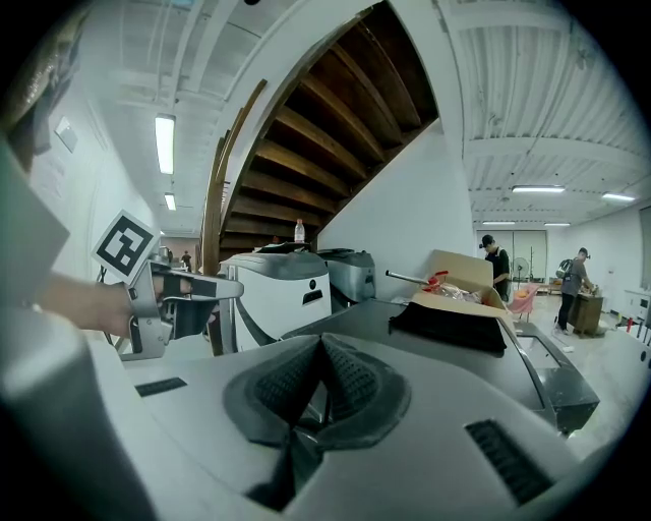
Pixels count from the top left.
I need to know which is nearer the camera, pixel x=301, y=227 or pixel x=339, y=308. Tell me briefly. pixel x=301, y=227
how much further is pixel x=388, y=149 than pixel x=283, y=346 from the cam
I need it in cm. Tell me briefly. Pixel x=388, y=149 is 129 centimeters farther back.
From this vantage point, how far off is pixel x=434, y=250 (cm)? Tell me briefly. I'd estimate 126 centimeters.
